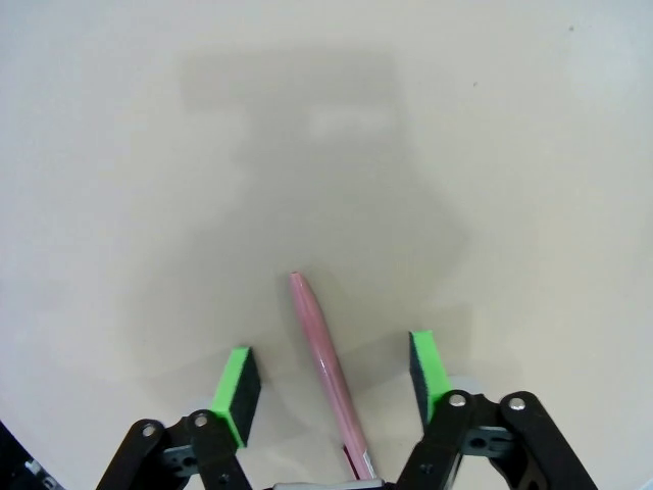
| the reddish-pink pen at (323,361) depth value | 154 mm |
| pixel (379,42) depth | 119 mm |
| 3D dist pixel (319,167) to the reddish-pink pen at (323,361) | 80 mm |
